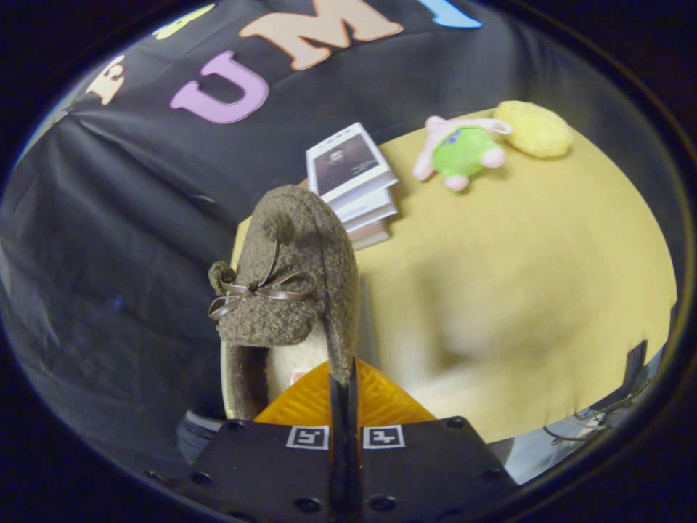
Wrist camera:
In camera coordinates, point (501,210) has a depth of 370mm.
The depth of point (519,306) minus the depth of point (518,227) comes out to -49mm.
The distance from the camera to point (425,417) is 74mm.
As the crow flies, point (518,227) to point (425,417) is 402mm.
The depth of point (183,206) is 824mm.
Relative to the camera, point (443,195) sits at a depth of 454mm.
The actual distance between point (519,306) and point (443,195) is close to 294mm.
